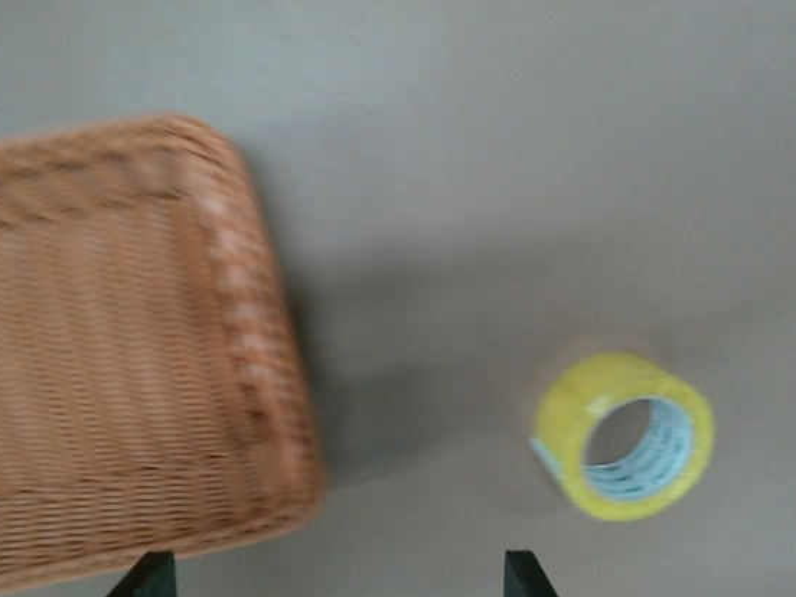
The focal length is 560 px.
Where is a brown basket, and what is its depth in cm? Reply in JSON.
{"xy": [110, 411], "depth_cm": 36.5}
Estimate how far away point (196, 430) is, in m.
0.375
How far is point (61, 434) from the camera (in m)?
0.366
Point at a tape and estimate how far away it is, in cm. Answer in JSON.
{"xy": [633, 486], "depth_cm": 39.6}
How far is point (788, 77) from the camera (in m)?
0.347
